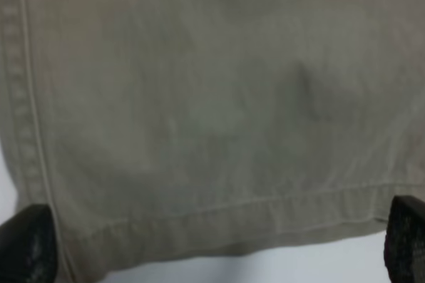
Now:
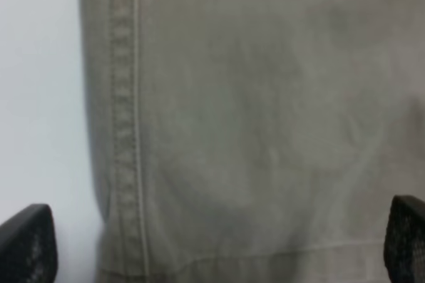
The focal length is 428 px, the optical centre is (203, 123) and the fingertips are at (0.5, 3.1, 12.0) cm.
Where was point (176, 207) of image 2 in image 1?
[81, 177]
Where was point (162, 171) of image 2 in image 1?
[63, 145]
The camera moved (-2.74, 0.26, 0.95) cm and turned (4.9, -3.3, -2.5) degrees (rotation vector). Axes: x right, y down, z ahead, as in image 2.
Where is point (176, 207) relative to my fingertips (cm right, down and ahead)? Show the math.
In image 1: (81, 177)
Lens distortion: small
Corrected for the turn = (81, 177) rotated by (-4.9, 3.3, 2.5) degrees = (103, 209)
Parallax in x = 103 − 176 = -73 px
Pixels from centre = 103 − 203 = -100 px
Depth = (focal length × move right − pixels from centre × move ahead) ÷ parallax = (428 × (-2.74) − (-100) × 0.95) ÷ (-73) = (-1172.72 − (-95)) ÷ (-73) = -1077.72 ÷ (-73) = 14.8 cm
Right of the camera = (x − centre x) × depth ÷ focal length = (176 − 203) × 14.8 ÷ 428 = -0.9 cm
Down from the camera = (y − centre y) × depth ÷ focal length = (207 − 123) × 14.8 ÷ 428 = 2.9 cm
Offset = (right, down, depth) − fingertips = (-0.9, 2.9, 14.8) − (0.5, 3.1, 12.0) = (-1.4, -0.2, 2.8) cm
Between the fingers? no
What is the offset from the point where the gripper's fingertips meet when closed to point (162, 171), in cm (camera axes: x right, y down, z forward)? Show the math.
In image 1: (63, 145)
Lens distortion: small
Corrected for the turn = (63, 145) rotated by (-4.9, 3.3, 2.5) degrees = (87, 176)
Parallax in x = 87 − 162 = -75 px
Pixels from centre = 87 − 203 = -116 px
Depth = (focal length × move right − pixels from centre × move ahead) ÷ parallax = (428 × (-2.74) − (-116) × 0.95) ÷ (-75) = (-1172.72 − (-110.2)) ÷ (-75) = -1062.52 ÷ (-75) = 14.2 cm
Right of the camera = (x − centre x) × depth ÷ focal length = (162 − 203) × 14.2 ÷ 428 = -1.4 cm
Down from the camera = (y − centre y) × depth ÷ focal length = (171 − 123) × 14.2 ÷ 428 = 1.6 cm
Offset = (right, down, depth) − fingertips = (-1.4, 1.6, 14.2) − (0.5, 3.1, 12.0) = (-1.9, -1.5, 2.2) cm
Between the fingers? no
